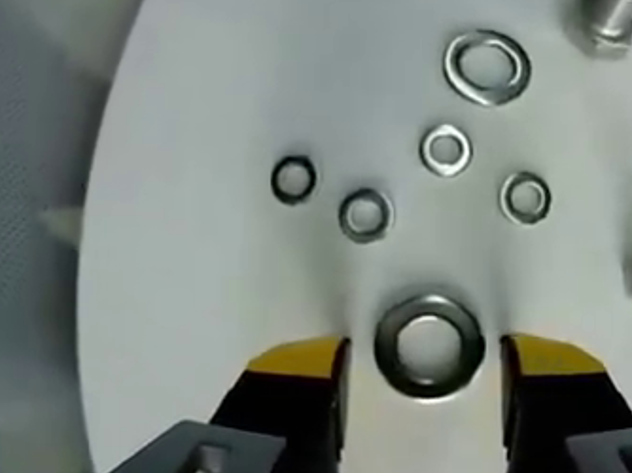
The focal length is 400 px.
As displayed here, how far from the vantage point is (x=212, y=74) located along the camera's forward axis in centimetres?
16.5

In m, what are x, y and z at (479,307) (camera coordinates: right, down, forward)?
(0.053, 0.025, 0.124)

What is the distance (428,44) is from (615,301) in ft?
0.41

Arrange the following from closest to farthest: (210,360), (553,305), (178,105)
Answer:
1. (553,305)
2. (210,360)
3. (178,105)

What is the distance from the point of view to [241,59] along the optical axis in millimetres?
163

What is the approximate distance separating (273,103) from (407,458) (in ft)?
0.47

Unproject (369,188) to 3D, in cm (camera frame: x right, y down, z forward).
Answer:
(1.9, -1.7, 13.9)

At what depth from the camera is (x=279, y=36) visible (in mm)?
161

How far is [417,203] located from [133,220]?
118 millimetres

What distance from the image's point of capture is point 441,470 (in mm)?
118

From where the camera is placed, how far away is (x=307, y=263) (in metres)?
0.14

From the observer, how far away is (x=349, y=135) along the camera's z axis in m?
0.14

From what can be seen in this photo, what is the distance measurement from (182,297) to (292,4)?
135 mm

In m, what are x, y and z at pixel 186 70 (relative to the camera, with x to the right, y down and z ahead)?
(-0.064, -0.073, 0.170)

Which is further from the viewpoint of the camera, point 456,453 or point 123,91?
point 123,91

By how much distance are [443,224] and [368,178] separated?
0.102 feet

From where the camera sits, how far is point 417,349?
0.13 meters

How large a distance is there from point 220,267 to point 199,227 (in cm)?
1.8

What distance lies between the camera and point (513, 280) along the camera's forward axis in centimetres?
12.2

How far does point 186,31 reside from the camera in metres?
0.17

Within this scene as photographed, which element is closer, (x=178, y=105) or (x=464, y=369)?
(x=464, y=369)

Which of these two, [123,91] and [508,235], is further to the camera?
[123,91]

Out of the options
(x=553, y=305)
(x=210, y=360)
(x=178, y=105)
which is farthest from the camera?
(x=178, y=105)
